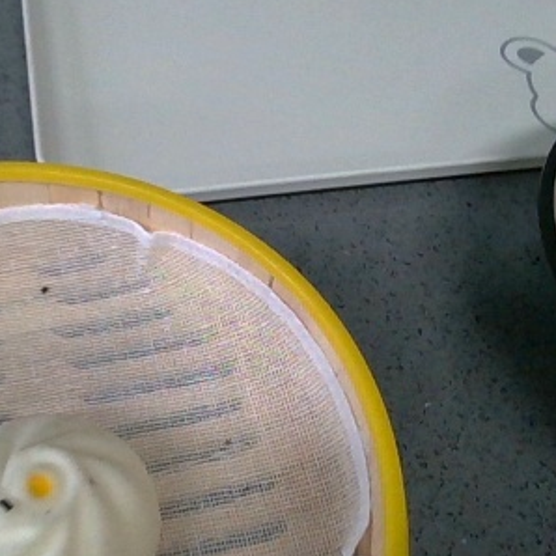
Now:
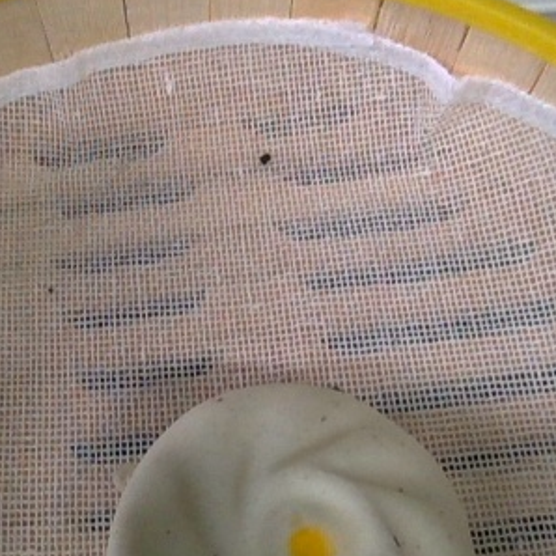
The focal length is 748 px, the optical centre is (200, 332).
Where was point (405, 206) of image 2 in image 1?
[134, 312]
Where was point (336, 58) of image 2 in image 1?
[83, 226]
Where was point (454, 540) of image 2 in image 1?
[132, 483]
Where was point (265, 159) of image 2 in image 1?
[45, 290]
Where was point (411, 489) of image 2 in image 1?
[105, 457]
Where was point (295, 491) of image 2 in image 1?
[33, 458]
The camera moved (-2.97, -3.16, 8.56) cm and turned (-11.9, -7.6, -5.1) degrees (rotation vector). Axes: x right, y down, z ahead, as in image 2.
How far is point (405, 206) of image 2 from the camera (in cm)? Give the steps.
In image 1: (134, 312)
Lens distortion: small
With the camera's turn undone = (134, 312) rotated by (11.9, 7.6, 5.1) degrees = (242, 152)
Parallax in x = 242 - 405 = -163 px
Pixels from centre = 242 - 200 = 42 px
Depth = (focal length * move right - pixels from centre * move ahead) / parallax = (748 * (-2.97) - 42 * 8.56) / (-163) = (-2221.56 - 359.52) / (-163) = -2581.08 / (-163) = 15.8 cm
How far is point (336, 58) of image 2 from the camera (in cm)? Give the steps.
In image 1: (83, 226)
Lens distortion: small
With the camera's turn undone = (83, 226) rotated by (11.9, 7.6, 5.1) degrees = (197, 56)
Parallax in x = 197 - 336 = -139 px
Pixels from centre = 197 - 200 = -3 px
Depth = (focal length * move right - pixels from centre * move ahead) / parallax = (748 * (-2.97) - (-3) * 8.56) / (-139) = (-2221.56 - (-25.68)) / (-139) = -2195.88 / (-139) = 15.8 cm
